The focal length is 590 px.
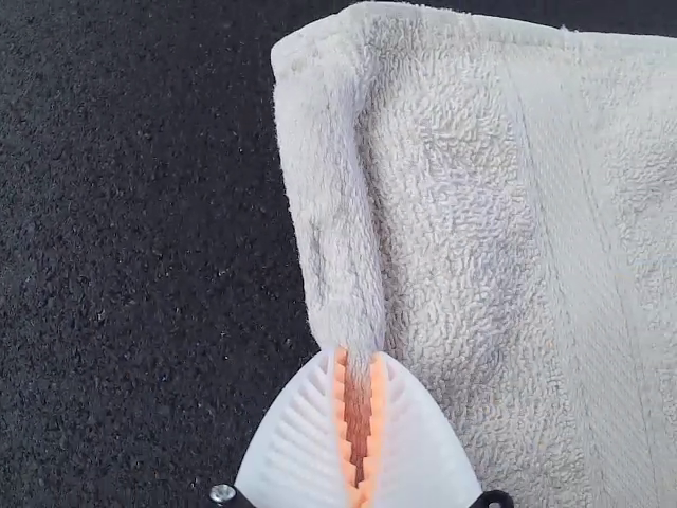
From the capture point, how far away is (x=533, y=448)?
11.6cm

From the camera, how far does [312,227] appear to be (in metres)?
0.123

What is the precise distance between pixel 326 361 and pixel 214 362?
0.079 feet

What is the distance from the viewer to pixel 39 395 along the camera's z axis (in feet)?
0.357

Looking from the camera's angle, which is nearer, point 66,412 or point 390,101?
point 66,412

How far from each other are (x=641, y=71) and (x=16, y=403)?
19.1 cm

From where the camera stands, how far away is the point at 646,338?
12.5 cm

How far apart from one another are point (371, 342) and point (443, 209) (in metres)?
0.034

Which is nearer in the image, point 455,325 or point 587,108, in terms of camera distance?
point 455,325

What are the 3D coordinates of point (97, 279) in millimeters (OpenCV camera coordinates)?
(-60, 3, 118)

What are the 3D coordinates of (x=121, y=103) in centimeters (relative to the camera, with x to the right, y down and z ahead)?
(-6.2, -4.1, 13.1)

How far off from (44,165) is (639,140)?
157 millimetres

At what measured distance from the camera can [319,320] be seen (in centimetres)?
11.8

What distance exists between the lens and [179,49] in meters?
0.138

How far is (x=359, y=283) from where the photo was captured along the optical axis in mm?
119

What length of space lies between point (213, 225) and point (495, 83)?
78 millimetres

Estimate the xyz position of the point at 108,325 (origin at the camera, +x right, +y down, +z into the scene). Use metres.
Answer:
(-0.056, 0.013, 0.116)

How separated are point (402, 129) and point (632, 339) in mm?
74

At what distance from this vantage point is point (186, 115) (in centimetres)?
13.2

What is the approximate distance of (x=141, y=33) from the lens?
13.8 centimetres
